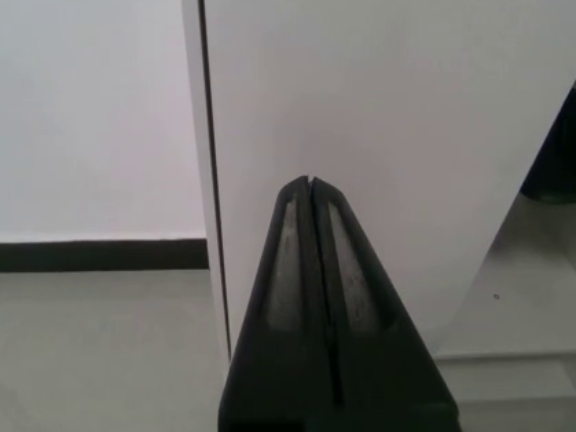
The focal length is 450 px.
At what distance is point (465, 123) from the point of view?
1.141 ft

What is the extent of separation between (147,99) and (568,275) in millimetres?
691

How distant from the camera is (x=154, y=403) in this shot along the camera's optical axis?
0.69 metres

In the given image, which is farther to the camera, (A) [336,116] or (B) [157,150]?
(B) [157,150]

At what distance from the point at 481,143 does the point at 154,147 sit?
489mm

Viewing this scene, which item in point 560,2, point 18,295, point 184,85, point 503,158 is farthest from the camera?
point 18,295

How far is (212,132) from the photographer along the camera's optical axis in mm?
328

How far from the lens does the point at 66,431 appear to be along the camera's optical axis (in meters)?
0.65

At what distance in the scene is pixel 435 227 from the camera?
0.42 metres

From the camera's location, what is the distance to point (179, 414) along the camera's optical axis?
0.68 metres

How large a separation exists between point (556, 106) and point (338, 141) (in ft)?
0.55

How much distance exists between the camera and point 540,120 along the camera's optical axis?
1.157 ft

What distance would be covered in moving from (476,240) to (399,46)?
0.22m

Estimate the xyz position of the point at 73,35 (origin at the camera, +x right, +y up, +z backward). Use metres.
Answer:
(-0.277, 0.233, -0.567)

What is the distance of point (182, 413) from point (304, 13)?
0.62 metres

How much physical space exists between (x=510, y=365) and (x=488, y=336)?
0.482 ft

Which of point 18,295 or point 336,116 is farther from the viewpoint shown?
point 18,295

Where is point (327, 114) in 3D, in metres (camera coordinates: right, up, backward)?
(0.029, 0.074, -0.330)

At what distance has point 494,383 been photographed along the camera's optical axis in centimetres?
71.8

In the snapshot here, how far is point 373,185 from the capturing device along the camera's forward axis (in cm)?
38.0

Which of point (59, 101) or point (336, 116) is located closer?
point (336, 116)

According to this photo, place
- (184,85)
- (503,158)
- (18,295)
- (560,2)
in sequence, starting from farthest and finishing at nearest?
(18,295) → (184,85) → (503,158) → (560,2)

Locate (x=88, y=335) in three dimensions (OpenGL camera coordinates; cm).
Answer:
(-34.2, -20.4, -76.0)
